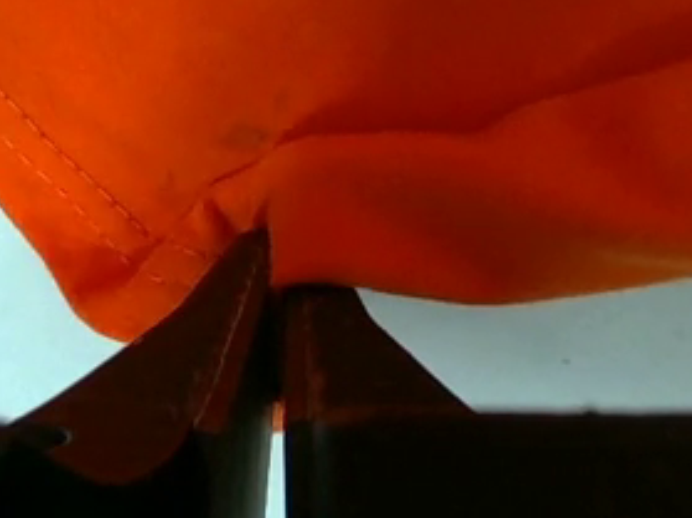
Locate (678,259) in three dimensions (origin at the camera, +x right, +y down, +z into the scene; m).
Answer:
(0.044, 0.000, 0.130)

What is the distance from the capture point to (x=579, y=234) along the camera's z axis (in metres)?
0.13

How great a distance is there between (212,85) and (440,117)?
3.3 centimetres

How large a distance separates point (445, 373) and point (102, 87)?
0.232 feet

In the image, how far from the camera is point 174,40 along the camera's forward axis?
137mm

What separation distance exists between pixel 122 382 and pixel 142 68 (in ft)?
0.22

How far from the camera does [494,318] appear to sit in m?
0.15

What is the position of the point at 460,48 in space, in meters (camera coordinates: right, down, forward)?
(0.015, -0.028, 0.127)

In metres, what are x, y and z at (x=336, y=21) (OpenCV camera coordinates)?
(-0.001, -0.032, 0.128)

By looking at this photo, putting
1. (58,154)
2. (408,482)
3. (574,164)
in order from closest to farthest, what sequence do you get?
(408,482) → (574,164) → (58,154)

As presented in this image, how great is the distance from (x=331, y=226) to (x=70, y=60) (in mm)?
48

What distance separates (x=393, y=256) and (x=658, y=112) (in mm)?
41

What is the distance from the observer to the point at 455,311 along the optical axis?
0.15 m

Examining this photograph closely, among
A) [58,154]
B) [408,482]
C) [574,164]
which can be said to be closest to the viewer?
[408,482]

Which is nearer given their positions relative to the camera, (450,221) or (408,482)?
(408,482)

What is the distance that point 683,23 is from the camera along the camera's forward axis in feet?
0.39

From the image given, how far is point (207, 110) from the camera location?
0.465 feet

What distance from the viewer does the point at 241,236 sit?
143 millimetres

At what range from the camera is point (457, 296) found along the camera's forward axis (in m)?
0.14

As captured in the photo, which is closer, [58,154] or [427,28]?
[427,28]

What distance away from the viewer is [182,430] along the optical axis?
0.08 meters

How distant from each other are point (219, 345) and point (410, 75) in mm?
51
